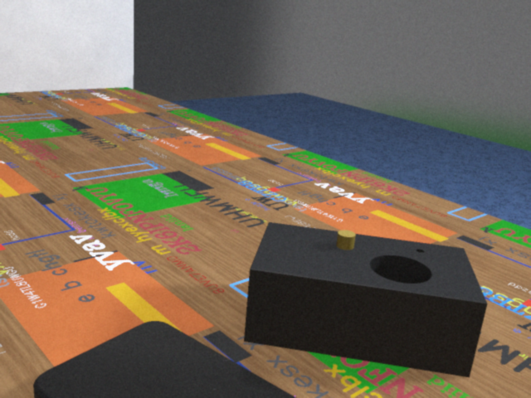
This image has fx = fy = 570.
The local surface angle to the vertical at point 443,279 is 90°.
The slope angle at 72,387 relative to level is 0°.
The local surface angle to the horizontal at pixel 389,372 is 0°.
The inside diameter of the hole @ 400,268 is 3 cm.
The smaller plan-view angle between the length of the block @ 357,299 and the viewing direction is 83°.
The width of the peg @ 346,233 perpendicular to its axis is 1 cm.
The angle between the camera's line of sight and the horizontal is 20°.
